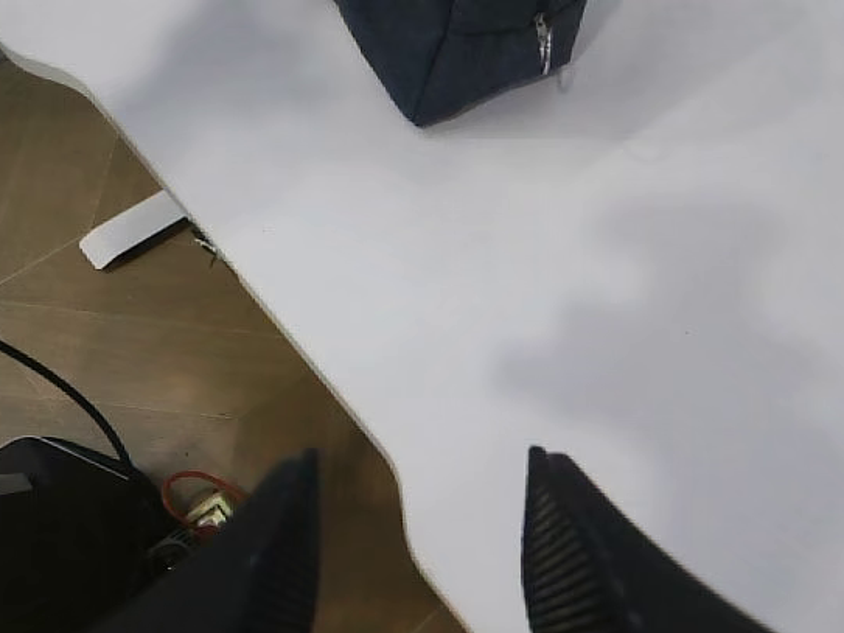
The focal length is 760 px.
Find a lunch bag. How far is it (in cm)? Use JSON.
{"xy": [463, 47], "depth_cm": 44.0}
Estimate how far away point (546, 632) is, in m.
0.107
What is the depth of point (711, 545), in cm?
42.4
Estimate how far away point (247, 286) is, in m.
0.458
